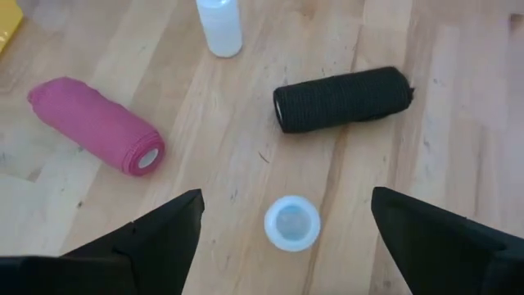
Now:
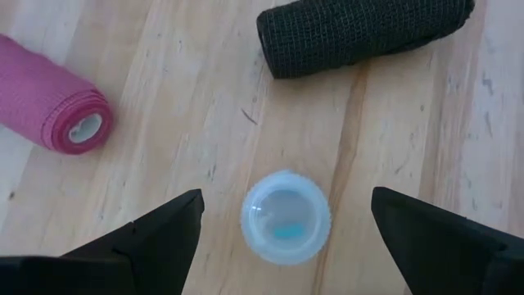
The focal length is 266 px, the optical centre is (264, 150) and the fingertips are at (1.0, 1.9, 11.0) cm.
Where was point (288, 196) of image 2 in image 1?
[293, 211]
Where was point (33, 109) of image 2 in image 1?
[119, 143]
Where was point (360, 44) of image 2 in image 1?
[341, 114]
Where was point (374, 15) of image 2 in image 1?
[351, 97]
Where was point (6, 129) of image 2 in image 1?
[88, 154]
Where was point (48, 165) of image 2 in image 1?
[111, 183]
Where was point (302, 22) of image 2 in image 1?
[304, 97]
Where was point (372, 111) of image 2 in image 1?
[350, 159]
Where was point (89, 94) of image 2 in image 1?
[155, 134]
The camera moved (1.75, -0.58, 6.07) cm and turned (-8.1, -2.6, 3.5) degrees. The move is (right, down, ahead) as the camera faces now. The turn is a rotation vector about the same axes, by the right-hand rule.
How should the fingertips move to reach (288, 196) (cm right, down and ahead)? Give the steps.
In image 1: (293, 211)
Lens distortion: small
Without the rotation = (293, 211) rotated by (8.1, 2.6, -3.5) degrees = (307, 170)
Shift in y = 170 - 196 = -26 px
Pixels from centre = 170 - 150 = 20 px
Depth = (focal length * move down - pixels from centre * move ahead) / shift = (266 * (-0.58) - 20 * 6.07) / (-26) = (-154.28 - 121.4) / (-26) = -275.68 / (-26) = 10.6 cm
Right of the camera = (x - centre x) * depth / focal length = (288 - 264) * 10.6 / 266 = 1.0 cm
Down from the camera = (y - centre y) * depth / focal length = (196 - 150) * 10.6 / 266 = 1.8 cm
From the fingertips = (right, down, depth) - fingertips = (1.0, 1.8, 10.6) - (1.0, 1.9, 11.0) = (0.0, -0.1, -0.4) cm
Between the fingers? yes
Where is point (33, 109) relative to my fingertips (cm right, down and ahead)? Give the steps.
In image 1: (119, 143)
Lens distortion: small
Without the rotation = (119, 143) rotated by (8.1, 2.6, -3.5) degrees = (131, 114)
Shift in x = 131 - 33 = 98 px
Pixels from centre = 131 - 264 = -133 px
Depth = (focal length * move right - pixels from centre * move ahead) / shift = (266 * 1.75 - (-133) * 6.07) / 98 = (465.5 - (-807.31)) / 98 = 1272.81 / 98 = 13.0 cm
Right of the camera ~ -11.5 cm
Down from the camera ~ -2.0 cm
From the fingertips = (right, down, depth) - fingertips = (-11.5, -2.0, 13.0) - (1.0, 1.9, 11.0) = (-12.5, -3.9, 2.0) cm
Between the fingers? no
